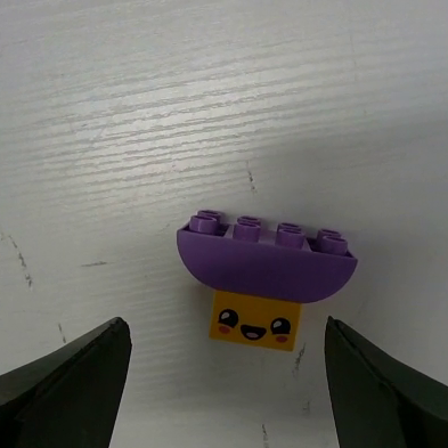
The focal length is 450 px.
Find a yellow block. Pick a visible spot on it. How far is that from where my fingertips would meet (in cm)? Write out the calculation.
Where the fingertips would meet: pixel (226, 330), depth ≈ 14.9 cm
Yellow block: pixel (259, 322), depth ≈ 16.8 cm
Forward = object depth − fingertip depth = 16.8 − 14.9 = 1.9 cm
Right of the fingertips ≈ 1.2 cm
Down from the fingertips ≈ -0.1 cm
Straight-line distance = √(forward² + right² + down²) = √(1.9² + 1.2² + (-0.1)²) = 2.2 cm
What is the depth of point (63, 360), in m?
0.104
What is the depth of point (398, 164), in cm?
17.6
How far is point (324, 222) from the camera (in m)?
0.183
